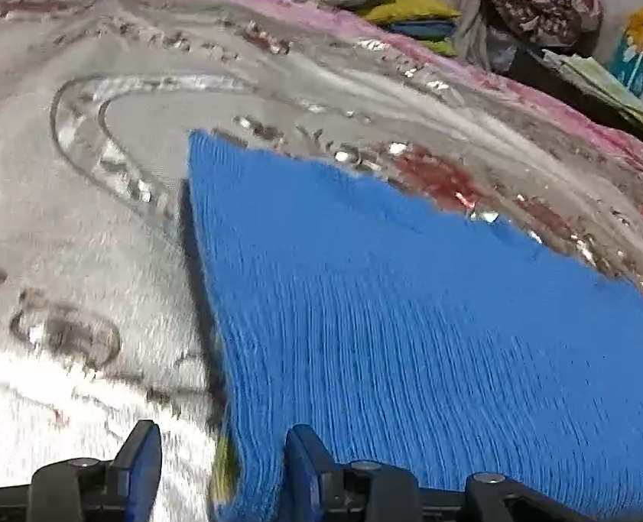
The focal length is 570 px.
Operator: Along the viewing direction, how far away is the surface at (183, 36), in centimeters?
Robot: 54.0
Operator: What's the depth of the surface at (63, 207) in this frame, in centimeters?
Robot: 23.5
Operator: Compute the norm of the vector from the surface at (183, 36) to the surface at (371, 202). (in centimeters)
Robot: 32.4
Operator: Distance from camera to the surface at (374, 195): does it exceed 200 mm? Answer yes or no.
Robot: yes
